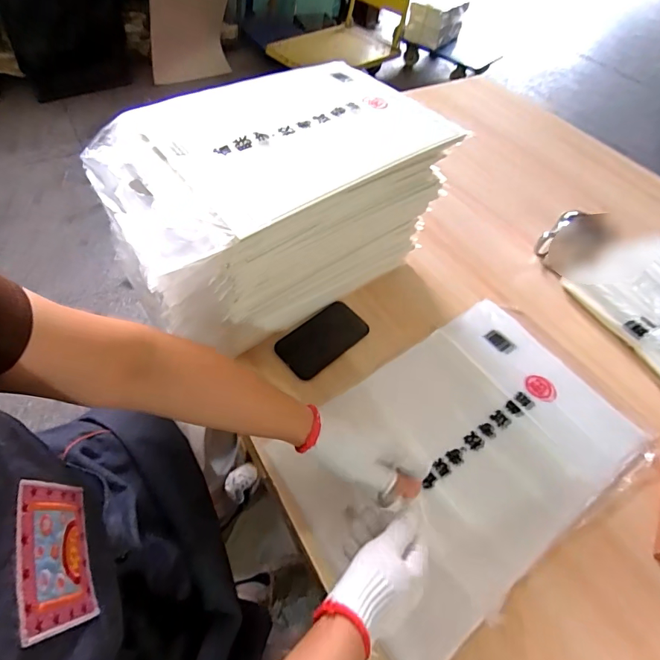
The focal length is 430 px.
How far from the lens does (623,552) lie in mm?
618

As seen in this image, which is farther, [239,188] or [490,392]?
[490,392]

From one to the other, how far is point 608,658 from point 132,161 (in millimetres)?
762

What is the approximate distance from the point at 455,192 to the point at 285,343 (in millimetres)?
552

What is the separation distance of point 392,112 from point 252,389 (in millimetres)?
440

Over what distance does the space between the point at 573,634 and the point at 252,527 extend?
710mm

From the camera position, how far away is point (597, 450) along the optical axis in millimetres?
682

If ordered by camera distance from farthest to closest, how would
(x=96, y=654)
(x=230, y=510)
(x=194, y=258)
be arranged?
(x=230, y=510)
(x=194, y=258)
(x=96, y=654)

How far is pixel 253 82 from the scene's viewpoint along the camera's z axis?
0.574 m

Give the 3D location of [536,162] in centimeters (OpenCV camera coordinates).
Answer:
(49.3, -42.1, 106.8)

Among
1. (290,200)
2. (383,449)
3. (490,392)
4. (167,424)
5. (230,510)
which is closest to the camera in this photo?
(290,200)

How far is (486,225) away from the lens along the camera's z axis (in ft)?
3.065

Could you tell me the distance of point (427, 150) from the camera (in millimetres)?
562

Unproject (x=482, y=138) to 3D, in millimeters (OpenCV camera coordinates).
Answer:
(367, -482, 1053)

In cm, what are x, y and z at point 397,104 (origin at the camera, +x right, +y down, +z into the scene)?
(9.7, -34.0, 61.0)

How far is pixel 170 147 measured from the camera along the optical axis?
1.535ft

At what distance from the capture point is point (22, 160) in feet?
6.148

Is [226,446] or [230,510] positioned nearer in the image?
[226,446]

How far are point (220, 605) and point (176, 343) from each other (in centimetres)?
34.4

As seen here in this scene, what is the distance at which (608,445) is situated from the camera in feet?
2.267

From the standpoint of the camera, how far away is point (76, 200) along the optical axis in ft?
6.022

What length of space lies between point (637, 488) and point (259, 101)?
72.2 cm

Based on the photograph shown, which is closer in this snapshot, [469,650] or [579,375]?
[469,650]
